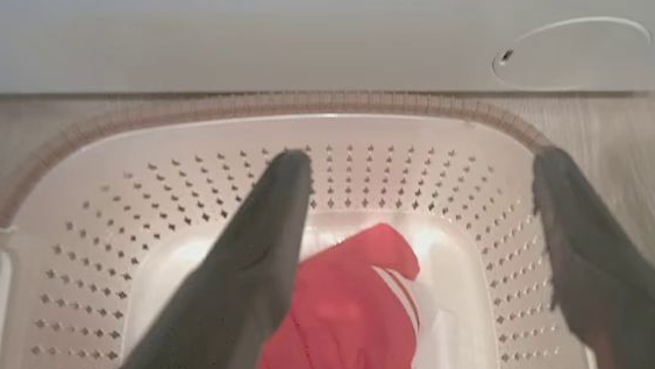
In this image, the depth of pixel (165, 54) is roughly 39.5 cm.
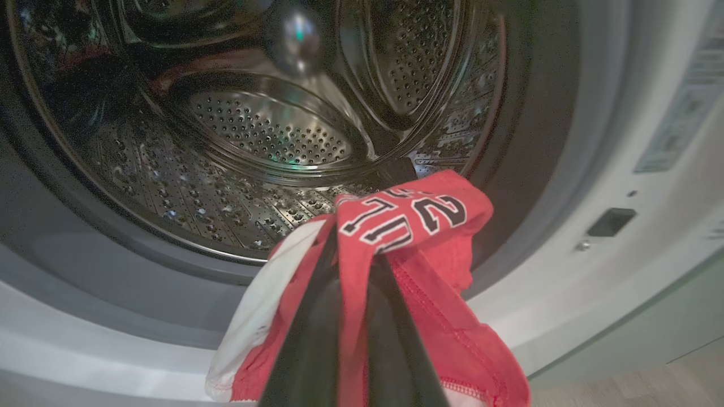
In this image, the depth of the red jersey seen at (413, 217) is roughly 10.5 cm.
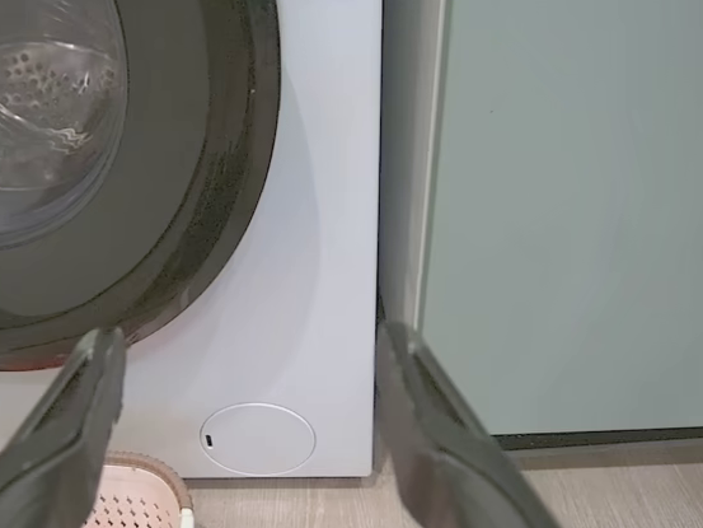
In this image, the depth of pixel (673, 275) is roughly 53.1 cm.
